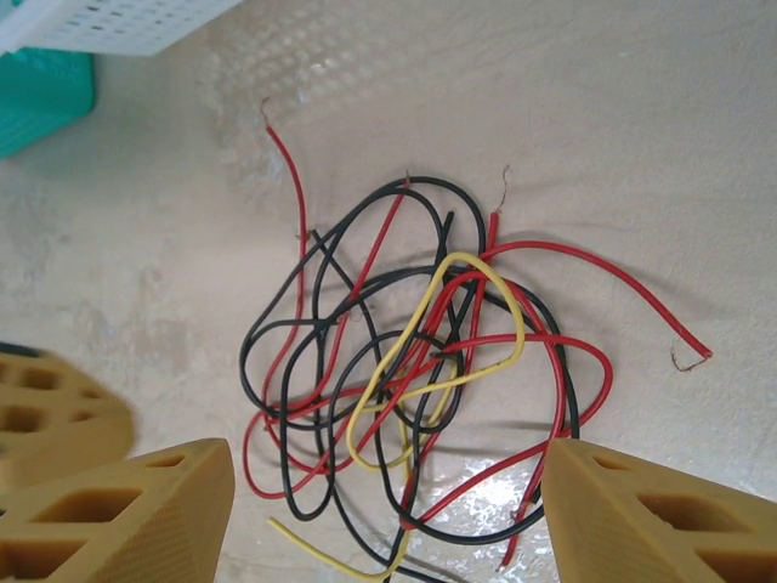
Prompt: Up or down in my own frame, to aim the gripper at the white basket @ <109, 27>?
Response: up

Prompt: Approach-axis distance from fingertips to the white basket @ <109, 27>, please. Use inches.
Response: 9.6 in

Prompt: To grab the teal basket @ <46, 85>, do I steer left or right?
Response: left

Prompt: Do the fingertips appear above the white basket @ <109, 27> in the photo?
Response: no

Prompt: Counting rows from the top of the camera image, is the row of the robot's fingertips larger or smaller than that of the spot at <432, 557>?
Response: smaller

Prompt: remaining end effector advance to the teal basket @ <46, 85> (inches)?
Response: 12.2 in

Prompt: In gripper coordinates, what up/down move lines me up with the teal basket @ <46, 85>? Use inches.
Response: 1.9 in up

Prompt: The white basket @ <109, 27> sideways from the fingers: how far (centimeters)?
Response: 16.4 cm to the left

